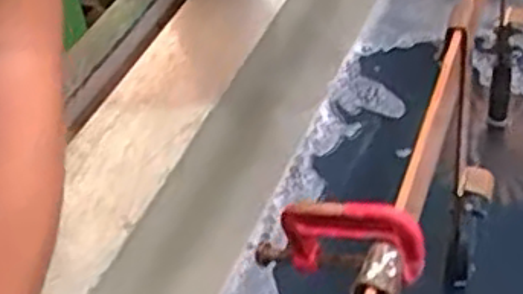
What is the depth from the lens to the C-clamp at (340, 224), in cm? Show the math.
Opposite edges: (260, 245), (424, 264)
True size across the line of sight ≈ 10.6 cm
Size in the image = √((424 - 260)² + (264 - 245)²) = 165 px
Focal length ≈ 850 px
Distance = focal length × true size / size in the image = 850 × 10.6 / 165 = 54.6 cm
